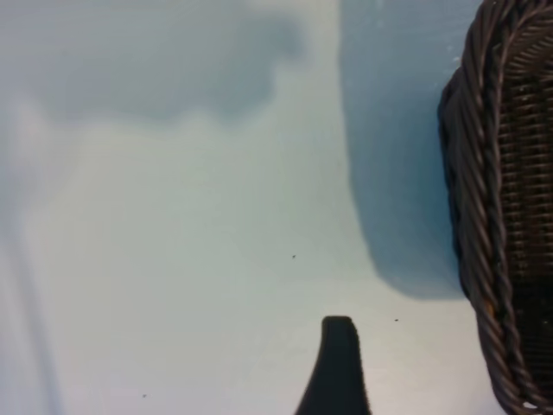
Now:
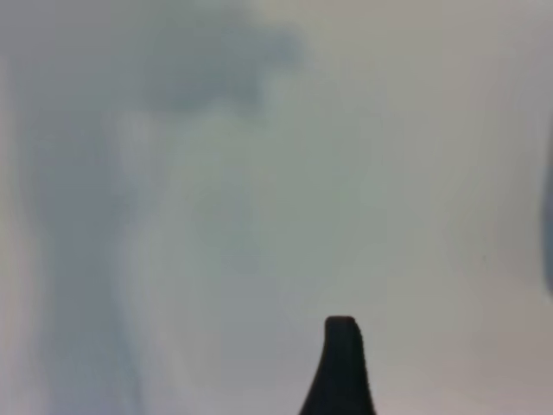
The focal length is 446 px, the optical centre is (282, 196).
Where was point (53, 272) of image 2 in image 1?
out of view
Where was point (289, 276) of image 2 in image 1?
out of view
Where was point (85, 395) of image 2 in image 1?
out of view
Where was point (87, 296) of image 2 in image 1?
out of view
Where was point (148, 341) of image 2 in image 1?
out of view
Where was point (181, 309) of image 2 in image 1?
out of view
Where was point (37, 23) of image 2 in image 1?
out of view
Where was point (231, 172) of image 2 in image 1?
out of view
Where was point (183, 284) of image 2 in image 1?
out of view
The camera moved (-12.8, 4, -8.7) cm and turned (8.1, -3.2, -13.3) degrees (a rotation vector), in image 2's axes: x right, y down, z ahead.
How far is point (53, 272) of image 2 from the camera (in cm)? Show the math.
Match in image 1: out of view, so can't triangulate
Depth by eye: about 24.2 cm
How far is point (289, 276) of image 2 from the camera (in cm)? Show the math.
Match in image 1: out of view, so can't triangulate
Depth by eye: about 25.5 cm
